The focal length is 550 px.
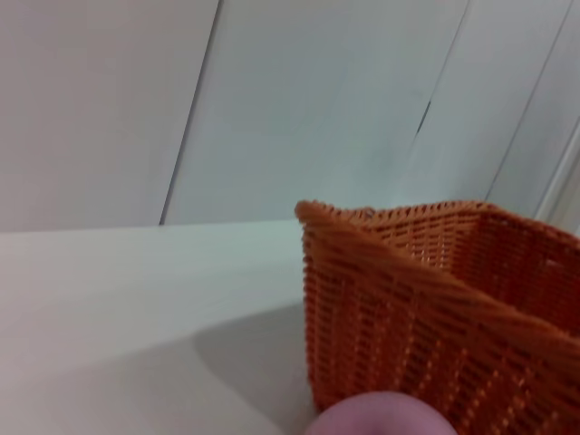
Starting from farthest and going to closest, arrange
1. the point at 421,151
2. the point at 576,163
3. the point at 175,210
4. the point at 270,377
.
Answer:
the point at 576,163, the point at 421,151, the point at 175,210, the point at 270,377

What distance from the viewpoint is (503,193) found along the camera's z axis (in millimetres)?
974

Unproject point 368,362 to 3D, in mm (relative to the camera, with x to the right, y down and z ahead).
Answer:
(39, 66, 257)

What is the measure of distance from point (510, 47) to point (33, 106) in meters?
0.63

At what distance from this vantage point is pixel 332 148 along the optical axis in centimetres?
57.8

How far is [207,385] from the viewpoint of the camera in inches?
11.58

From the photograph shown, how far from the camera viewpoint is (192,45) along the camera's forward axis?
405mm

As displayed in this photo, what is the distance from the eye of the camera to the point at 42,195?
37.9 cm

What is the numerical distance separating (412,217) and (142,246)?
8.04 inches

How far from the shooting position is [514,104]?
0.84 m

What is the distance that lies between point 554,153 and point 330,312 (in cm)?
94.1

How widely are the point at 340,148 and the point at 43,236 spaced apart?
1.035ft

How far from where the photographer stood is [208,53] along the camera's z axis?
1.373 feet

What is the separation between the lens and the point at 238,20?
42.3cm

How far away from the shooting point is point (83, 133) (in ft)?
1.24

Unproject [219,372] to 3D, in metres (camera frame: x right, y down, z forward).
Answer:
(-0.036, 0.085, 0.308)

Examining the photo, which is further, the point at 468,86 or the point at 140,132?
the point at 468,86

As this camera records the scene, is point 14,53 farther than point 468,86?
No

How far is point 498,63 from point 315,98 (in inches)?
13.81

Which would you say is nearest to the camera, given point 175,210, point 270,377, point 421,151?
point 270,377

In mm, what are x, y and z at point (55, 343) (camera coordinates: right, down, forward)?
(-118, 64, 290)

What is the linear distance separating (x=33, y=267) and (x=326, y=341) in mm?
197

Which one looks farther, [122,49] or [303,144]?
[303,144]
